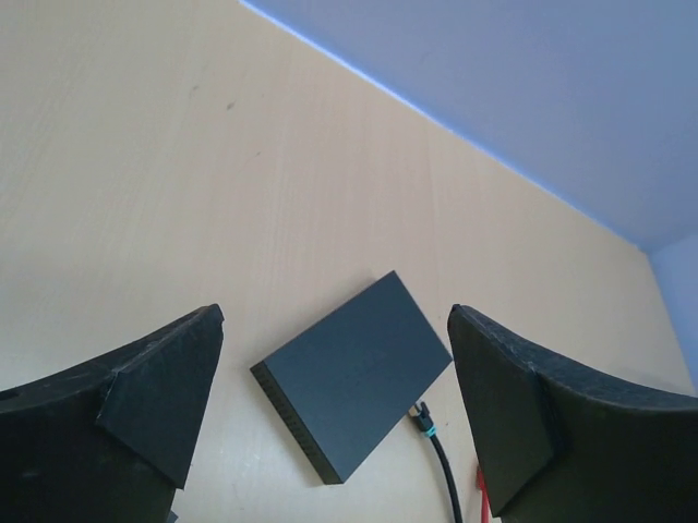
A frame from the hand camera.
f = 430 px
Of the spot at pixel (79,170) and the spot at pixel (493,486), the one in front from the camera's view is the spot at pixel (493,486).
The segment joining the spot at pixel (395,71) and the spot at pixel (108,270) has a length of 42.7 cm.
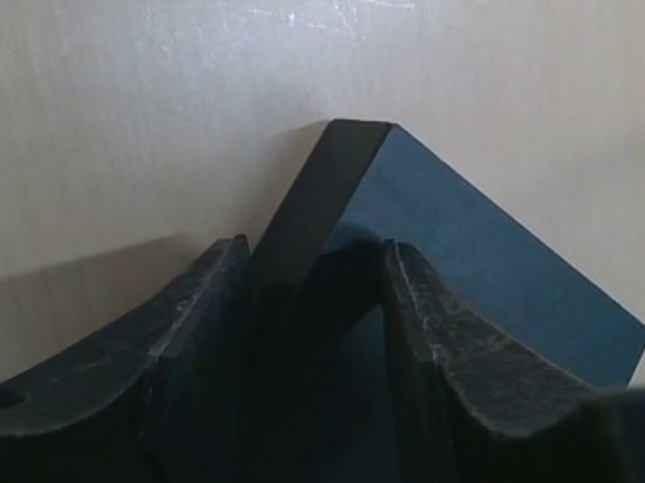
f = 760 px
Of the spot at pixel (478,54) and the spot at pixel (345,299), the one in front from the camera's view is the spot at pixel (345,299).
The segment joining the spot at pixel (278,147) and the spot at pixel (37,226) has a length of 5.0 cm.
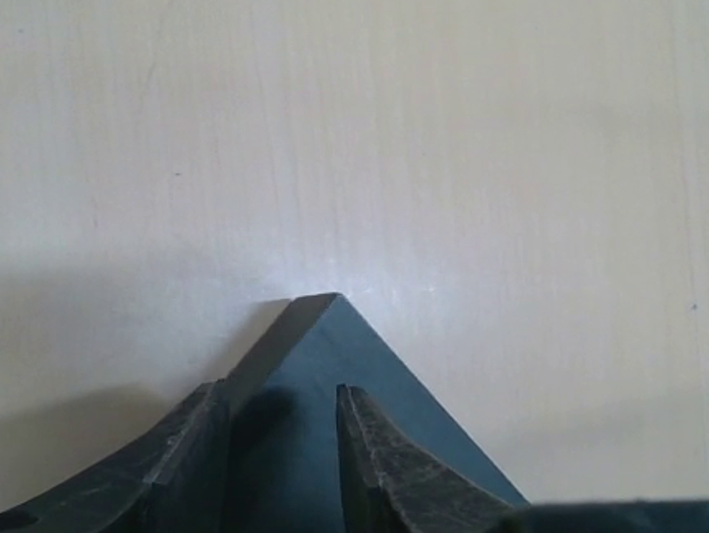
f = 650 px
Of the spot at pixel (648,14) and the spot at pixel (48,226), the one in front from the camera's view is the spot at pixel (48,226).
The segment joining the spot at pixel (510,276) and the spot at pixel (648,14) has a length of 13.7 cm.
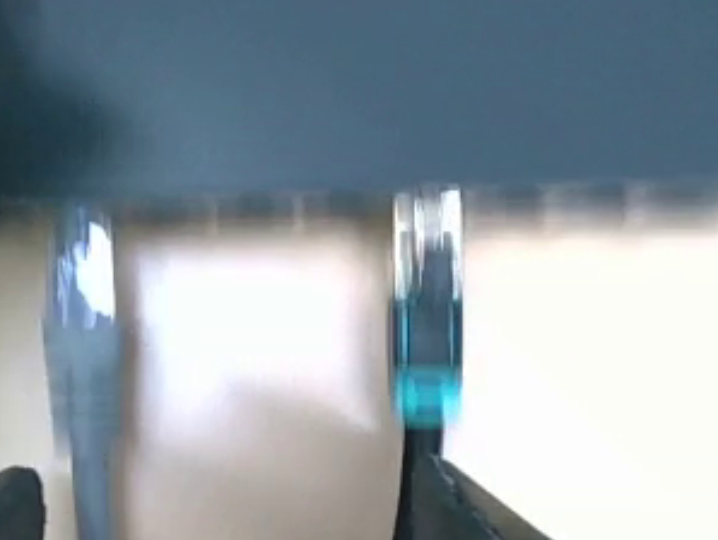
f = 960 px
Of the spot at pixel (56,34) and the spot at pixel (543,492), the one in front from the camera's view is the spot at pixel (56,34).
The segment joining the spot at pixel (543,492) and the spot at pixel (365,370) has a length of 3.9 cm.
